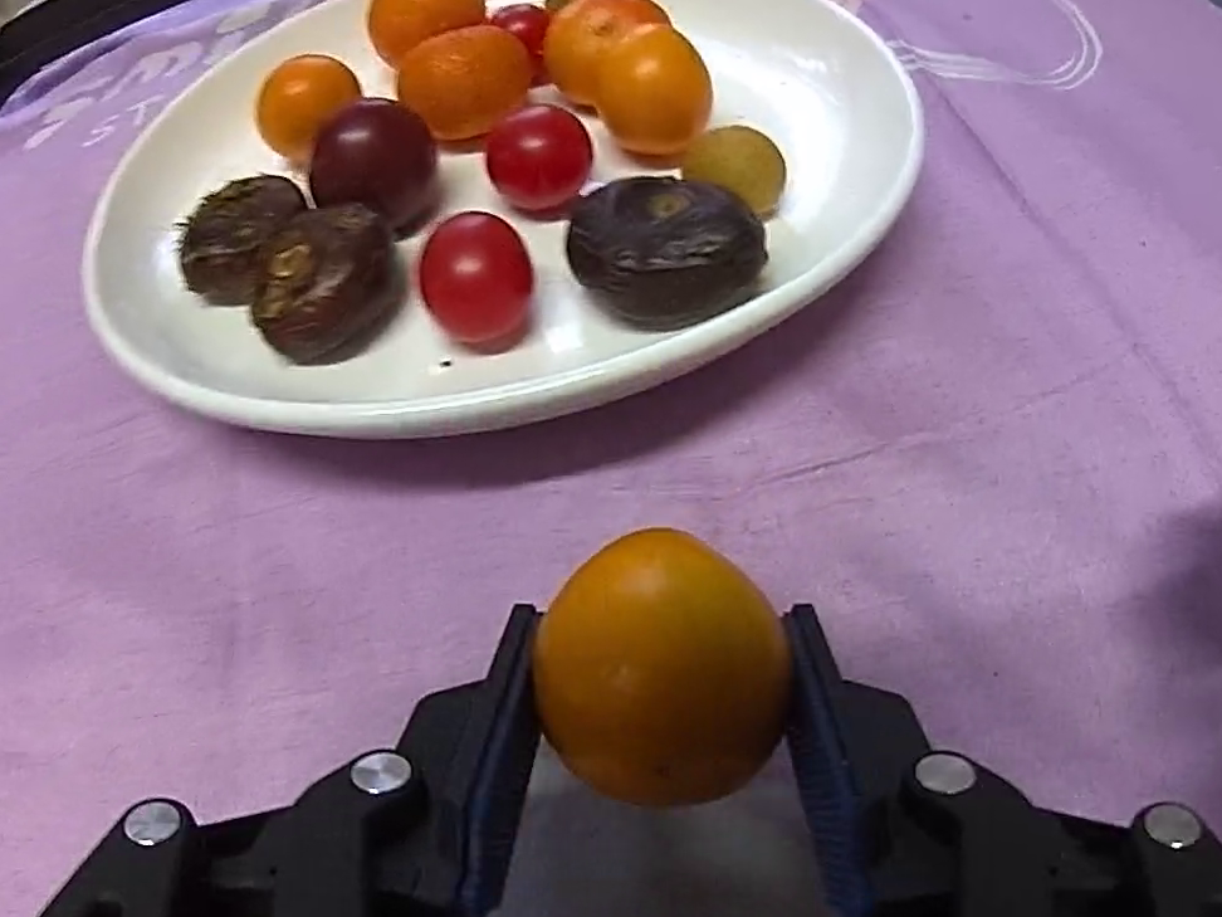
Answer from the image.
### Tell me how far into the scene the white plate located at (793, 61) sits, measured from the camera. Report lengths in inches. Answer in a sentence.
The white plate located at (793, 61) has a depth from the camera of 9.8 inches.

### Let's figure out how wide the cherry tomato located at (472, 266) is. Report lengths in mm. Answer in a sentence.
The cherry tomato located at (472, 266) has a width of 26 millimetres.

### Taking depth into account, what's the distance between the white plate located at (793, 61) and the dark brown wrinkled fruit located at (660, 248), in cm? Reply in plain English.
Straight-line distance, the white plate located at (793, 61) to the dark brown wrinkled fruit located at (660, 248): 13.2 centimetres.

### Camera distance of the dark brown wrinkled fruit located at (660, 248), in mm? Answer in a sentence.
The camera is separated from the dark brown wrinkled fruit located at (660, 248) by 165 millimetres.

